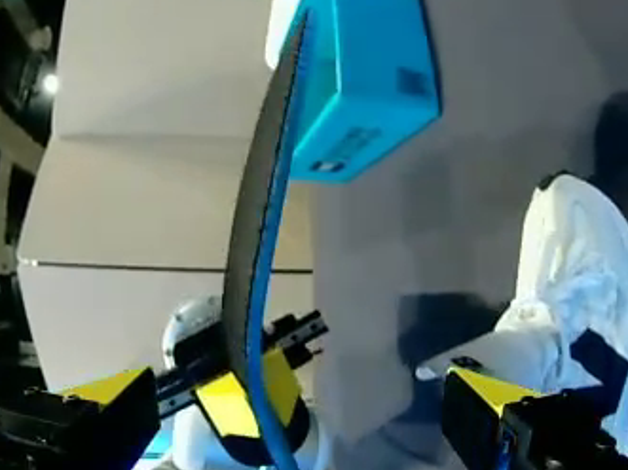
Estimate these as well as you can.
Checking the spot at (44, 101) against the spot at (420, 162), the farther from the camera turns out to be the spot at (44, 101).
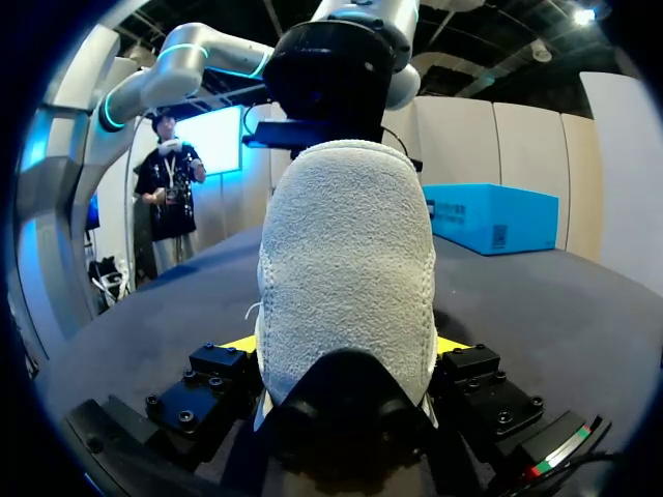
Checking the spot at (299, 307) against the spot at (472, 276), the farther from the camera turns out to be the spot at (472, 276).
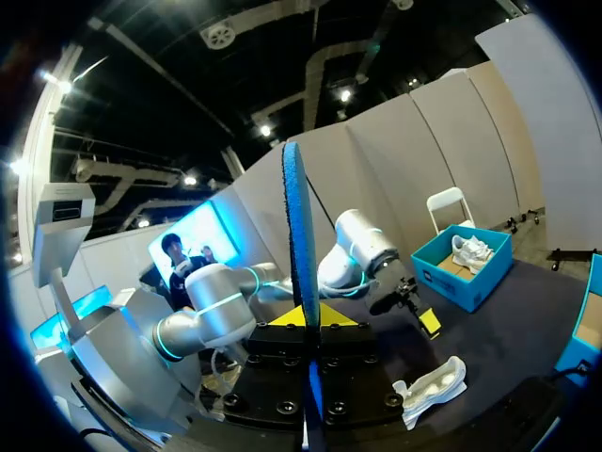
Checking the spot at (150, 184) against the spot at (402, 104), the farther from the camera turns out to be the spot at (150, 184).
